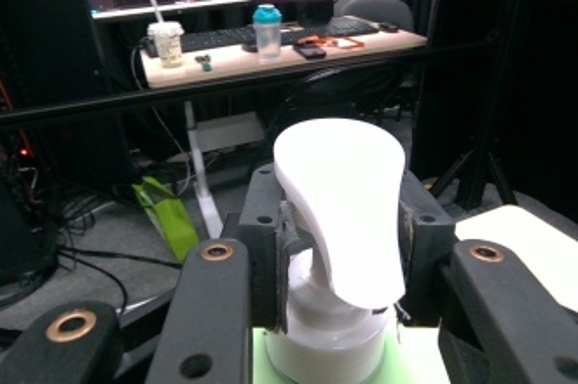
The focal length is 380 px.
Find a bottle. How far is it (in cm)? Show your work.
Pixel: (268, 16)
Edges: (267, 4), (267, 60)
Size in the image = 60 - 4 = 56 px
Physical size ≈ 16.8 cm
Depth = focal length * physical size / size in the image = 380 * 16.8 / 56 = 114.0 cm
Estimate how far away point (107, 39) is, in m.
1.321
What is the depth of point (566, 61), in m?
1.197
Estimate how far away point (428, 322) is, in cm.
8.6
